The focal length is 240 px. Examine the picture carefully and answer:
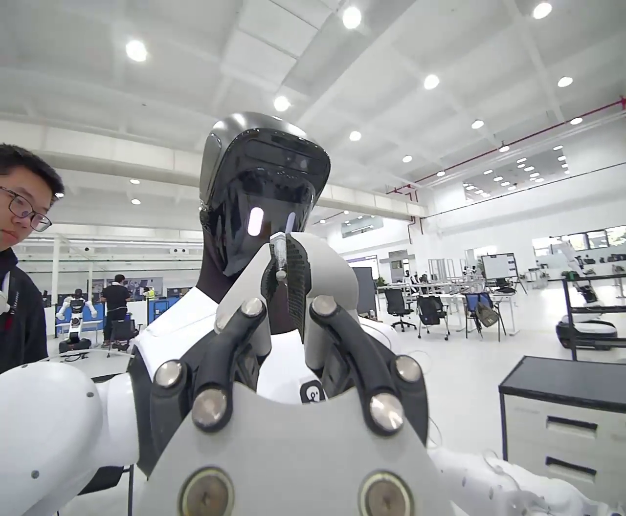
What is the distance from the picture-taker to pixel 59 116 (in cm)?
359.0

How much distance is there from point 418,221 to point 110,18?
7306mm

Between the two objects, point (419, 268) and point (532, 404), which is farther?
point (419, 268)

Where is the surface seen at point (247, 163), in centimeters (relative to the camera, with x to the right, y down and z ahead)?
(-6.1, -9.5, 25.9)

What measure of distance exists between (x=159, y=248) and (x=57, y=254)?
1.948 metres

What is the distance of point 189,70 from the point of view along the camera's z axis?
3.266 meters

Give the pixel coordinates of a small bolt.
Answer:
(280, 256)

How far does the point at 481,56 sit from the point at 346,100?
85.40 inches

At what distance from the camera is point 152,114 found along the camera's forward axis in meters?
3.808

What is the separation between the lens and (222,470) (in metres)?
0.047

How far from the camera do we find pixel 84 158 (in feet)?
11.753

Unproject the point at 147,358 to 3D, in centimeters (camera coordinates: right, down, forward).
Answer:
(-16.3, 11.5, 24.4)

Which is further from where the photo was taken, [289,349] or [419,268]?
[419,268]

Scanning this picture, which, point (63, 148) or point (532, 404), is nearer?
point (532, 404)

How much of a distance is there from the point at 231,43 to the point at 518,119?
5435 mm

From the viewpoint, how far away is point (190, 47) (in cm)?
300.2

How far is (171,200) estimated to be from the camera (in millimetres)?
5751

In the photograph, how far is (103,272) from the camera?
17.397 ft
